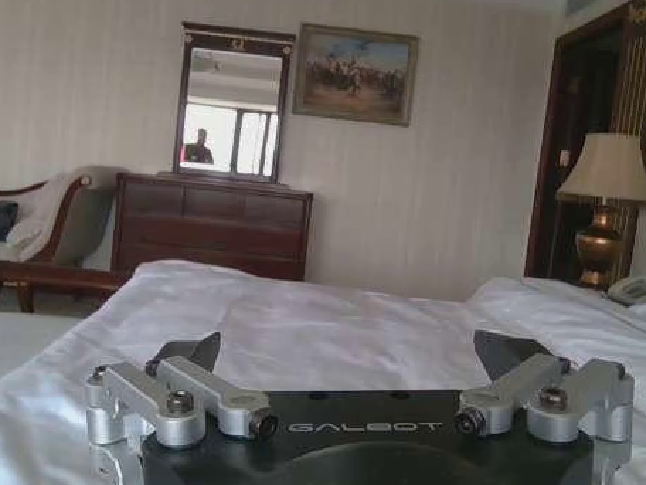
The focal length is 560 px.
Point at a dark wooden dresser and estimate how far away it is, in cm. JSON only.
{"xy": [238, 224], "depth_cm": 333.0}
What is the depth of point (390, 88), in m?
3.797
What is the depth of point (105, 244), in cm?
370.1
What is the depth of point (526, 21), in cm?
382.1
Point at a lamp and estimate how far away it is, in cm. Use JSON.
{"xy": [607, 172], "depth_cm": 249.7}
